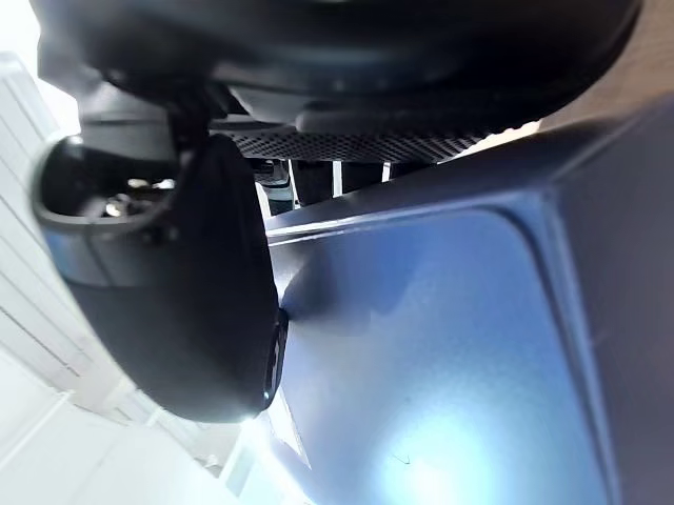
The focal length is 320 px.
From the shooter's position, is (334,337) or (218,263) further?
(334,337)

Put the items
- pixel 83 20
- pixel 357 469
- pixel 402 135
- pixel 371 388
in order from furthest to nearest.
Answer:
pixel 357 469
pixel 371 388
pixel 402 135
pixel 83 20

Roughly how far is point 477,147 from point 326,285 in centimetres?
4.8

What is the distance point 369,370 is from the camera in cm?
8.4

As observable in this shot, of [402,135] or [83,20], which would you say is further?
[402,135]

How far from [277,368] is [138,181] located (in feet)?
0.196

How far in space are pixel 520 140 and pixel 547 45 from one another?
0.016 m

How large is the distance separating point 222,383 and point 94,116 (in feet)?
0.168

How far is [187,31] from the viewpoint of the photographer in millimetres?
40

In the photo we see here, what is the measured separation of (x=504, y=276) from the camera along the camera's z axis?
49 millimetres

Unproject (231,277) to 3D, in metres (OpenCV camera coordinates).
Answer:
(-0.020, 0.004, 0.056)

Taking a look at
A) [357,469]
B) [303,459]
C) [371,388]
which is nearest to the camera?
[371,388]

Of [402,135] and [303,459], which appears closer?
[402,135]

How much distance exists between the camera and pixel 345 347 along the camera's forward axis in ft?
0.284

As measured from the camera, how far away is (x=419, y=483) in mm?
90

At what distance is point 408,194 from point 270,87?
0.032 metres

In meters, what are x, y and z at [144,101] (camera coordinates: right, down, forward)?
(-0.028, -0.021, 0.044)

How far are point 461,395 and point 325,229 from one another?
46 mm

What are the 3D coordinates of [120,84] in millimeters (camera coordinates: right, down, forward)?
(-30, -23, 43)

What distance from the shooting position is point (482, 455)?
0.068 m

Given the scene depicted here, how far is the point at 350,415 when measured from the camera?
0.101 m

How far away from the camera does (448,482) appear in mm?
81

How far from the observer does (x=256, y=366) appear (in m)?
0.071
